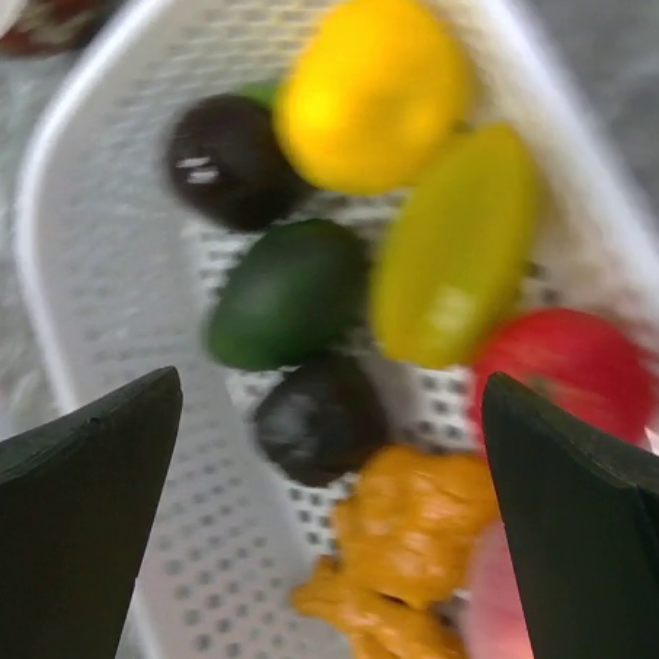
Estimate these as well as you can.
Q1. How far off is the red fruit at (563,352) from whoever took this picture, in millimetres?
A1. Estimated at 178 millimetres.

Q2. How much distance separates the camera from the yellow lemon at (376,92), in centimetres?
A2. The yellow lemon at (376,92) sits about 20.4 centimetres away.

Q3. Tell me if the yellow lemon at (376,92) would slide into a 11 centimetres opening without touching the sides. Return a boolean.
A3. True

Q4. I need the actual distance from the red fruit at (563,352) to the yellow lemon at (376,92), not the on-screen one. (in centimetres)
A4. I'd say 11.1 centimetres.

